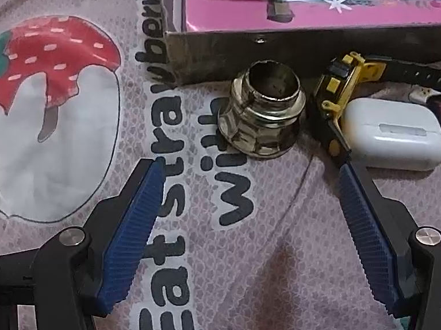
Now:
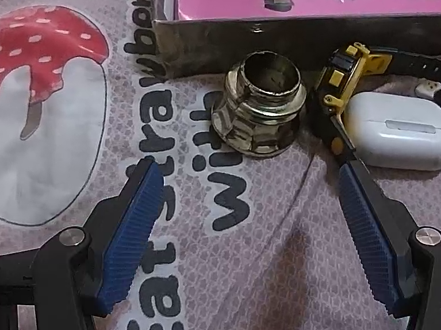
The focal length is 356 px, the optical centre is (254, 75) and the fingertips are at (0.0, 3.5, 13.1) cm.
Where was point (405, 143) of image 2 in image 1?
[399, 145]
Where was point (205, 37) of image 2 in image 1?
[212, 47]
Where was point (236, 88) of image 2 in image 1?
[241, 94]
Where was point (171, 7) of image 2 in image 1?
[179, 18]
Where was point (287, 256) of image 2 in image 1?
[288, 249]
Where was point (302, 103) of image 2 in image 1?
[301, 107]
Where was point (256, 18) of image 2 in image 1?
[259, 30]
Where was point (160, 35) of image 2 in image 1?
[170, 46]
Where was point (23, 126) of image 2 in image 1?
[39, 130]
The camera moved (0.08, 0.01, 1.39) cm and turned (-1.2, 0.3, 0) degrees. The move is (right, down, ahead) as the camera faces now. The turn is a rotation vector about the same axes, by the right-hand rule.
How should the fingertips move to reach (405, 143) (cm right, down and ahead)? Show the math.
Match in image 1: (399, 145)
Lens distortion: too large to triangulate
Depth ≈ 15.4 cm
Right of the camera ≈ 7.1 cm
Down from the camera ≈ 3.2 cm
From the fingertips = (right, down, depth) - fingertips = (7.1, 3.2, 15.4) - (0.0, 3.5, 13.1) = (7.1, -0.3, 2.3) cm
Between the fingers? no
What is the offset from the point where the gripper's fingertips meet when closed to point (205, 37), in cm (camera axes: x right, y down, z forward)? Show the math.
Match in image 1: (212, 47)
Lens distortion: small
Corrected for the turn = (212, 47) rotated by (1.2, -0.3, 0) degrees = (210, 39)
Parallax in x = 210 - 205 = 5 px, too small to triangulate
Depth ≈ 16.7 cm
Right of the camera = (x - centre x) * depth / focal length = (205 - 254) * 16.7 / 356 = -2.3 cm
Down from the camera = (y - centre y) * depth / focal length = (37 - 75) * 16.7 / 356 = -1.8 cm
From the fingertips = (right, down, depth) - fingertips = (-2.3, -1.8, 16.7) - (0.0, 3.5, 13.1) = (-2.3, -5.3, 3.6) cm
Between the fingers? no
